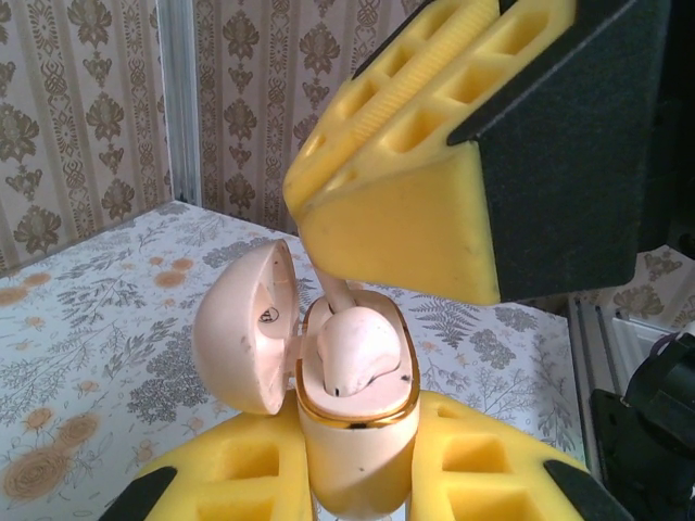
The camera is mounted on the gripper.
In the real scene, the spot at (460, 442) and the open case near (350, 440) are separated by 1.9 centimetres, point to point.
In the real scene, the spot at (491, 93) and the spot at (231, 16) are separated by 74.8 centimetres, point to point.
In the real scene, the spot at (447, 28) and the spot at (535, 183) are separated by 4.2 centimetres, point to point.
